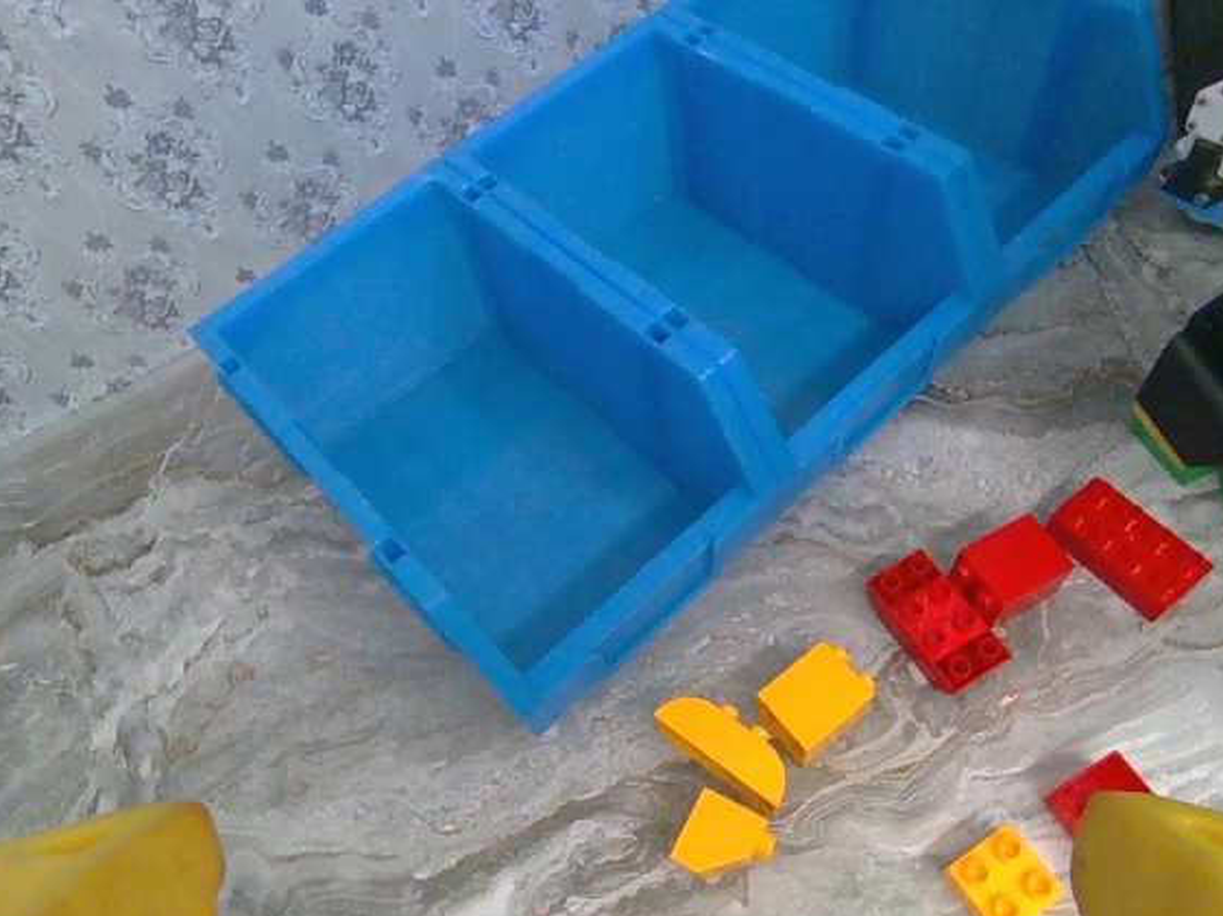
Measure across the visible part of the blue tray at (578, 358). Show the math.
Actual span: about 24.9 cm
Opposite edges: (577, 65), (881, 422)
Span in pixels = sqrt((881 - 577)^2 + (422 - 65)^2) = 469 px
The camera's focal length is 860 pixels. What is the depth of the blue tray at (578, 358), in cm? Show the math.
Depth = focal length * actual span / span in pixels = 860 * 24.9 / 469 = 45.7 cm
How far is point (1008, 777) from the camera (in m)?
0.366
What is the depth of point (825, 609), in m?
0.413
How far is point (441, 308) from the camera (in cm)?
48.3
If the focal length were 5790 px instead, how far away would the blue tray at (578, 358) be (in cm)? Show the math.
Depth = focal length * actual span / span in pixels = 5790 * 24.9 / 469 = 307.4 cm
